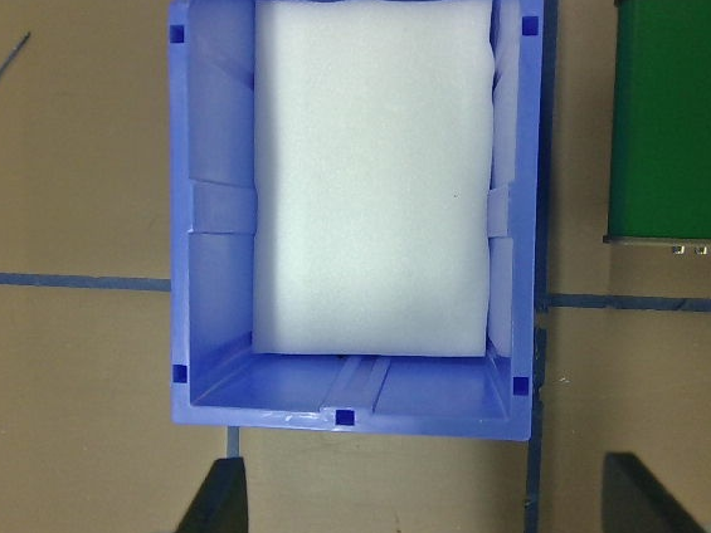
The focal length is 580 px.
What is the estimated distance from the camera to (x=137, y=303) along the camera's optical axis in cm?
48.1

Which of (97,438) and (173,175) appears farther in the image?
(97,438)

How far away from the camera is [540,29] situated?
0.293 meters

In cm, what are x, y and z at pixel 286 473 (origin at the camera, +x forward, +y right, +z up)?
(47.3, -5.6, -16.7)

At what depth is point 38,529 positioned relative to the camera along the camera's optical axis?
0.509m

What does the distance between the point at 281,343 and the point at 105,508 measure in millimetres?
226

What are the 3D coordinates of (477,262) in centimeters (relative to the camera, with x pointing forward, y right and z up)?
(40.9, 8.6, 0.3)

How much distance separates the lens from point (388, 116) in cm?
41.2

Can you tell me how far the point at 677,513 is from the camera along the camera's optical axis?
112 mm

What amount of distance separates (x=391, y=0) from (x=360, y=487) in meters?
0.369

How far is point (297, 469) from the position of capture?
0.471 metres

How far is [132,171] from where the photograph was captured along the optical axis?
47.4cm

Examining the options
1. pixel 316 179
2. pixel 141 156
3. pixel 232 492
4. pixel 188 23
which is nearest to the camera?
pixel 232 492

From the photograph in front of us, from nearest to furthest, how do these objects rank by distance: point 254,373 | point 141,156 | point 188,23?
point 188,23 → point 254,373 → point 141,156

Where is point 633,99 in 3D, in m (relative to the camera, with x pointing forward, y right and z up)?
(0.352, 0.171, 0.103)

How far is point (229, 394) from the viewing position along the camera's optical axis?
13.96 inches

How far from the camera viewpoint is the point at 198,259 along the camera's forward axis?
342 mm

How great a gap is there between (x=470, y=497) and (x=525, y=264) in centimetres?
23.4

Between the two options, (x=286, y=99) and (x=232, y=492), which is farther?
(x=286, y=99)

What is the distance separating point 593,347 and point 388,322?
15.7 cm

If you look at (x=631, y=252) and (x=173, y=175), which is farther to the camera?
(x=631, y=252)

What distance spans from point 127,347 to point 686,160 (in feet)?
1.420

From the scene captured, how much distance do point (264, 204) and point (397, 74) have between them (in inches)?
5.21
